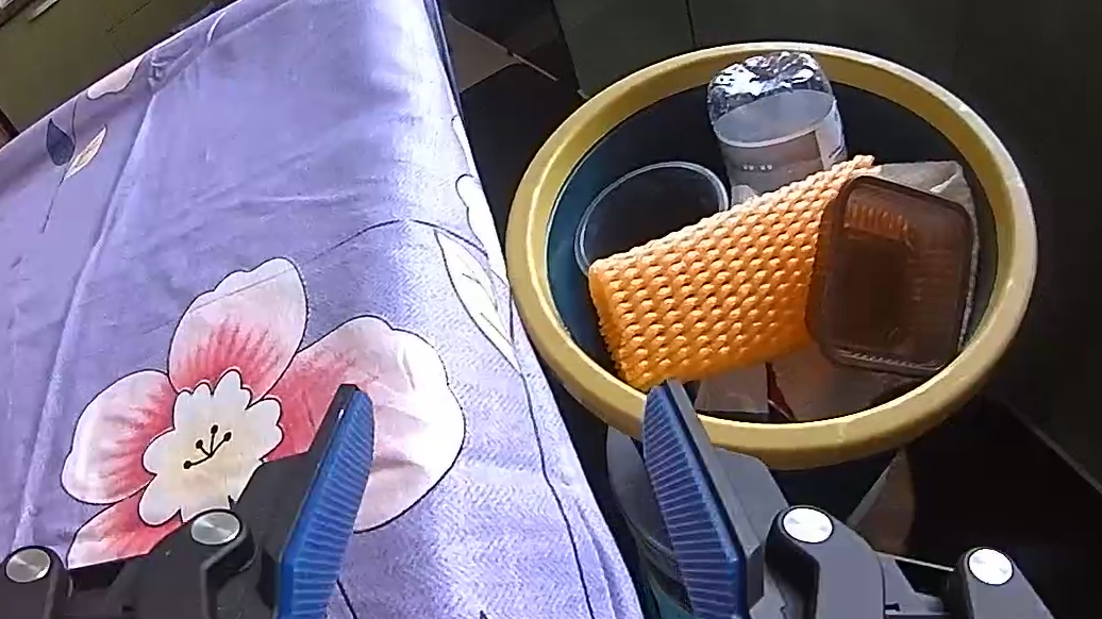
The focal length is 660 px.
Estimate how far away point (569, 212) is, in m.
0.325
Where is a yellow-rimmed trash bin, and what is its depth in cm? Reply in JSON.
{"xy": [651, 115], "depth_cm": 34.3}
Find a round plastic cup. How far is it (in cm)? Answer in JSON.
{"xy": [651, 201], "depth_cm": 32.7}
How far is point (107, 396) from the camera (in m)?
0.238
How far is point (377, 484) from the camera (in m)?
0.175
